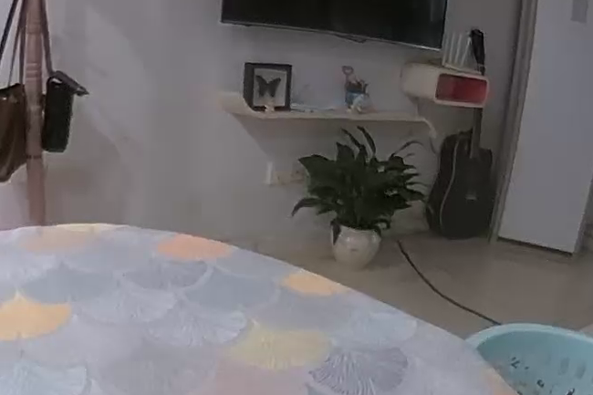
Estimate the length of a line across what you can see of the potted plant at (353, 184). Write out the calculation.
True size ≈ 37.5 cm
Edge pixels: (317, 154), (393, 216)
Apparent size = √((393 − 317)² + (216 − 154)²) = 98 px
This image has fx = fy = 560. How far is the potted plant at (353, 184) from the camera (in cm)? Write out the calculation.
Distance = focal length × true size / apparent size = 560 × 37.5 / 98 = 214.3 cm
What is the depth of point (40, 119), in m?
1.43
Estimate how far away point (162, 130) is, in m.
1.88
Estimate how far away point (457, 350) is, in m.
0.30
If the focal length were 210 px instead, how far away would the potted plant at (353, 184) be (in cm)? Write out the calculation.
Distance = focal length × true size / apparent size = 210 × 37.5 / 98 = 80.4 cm
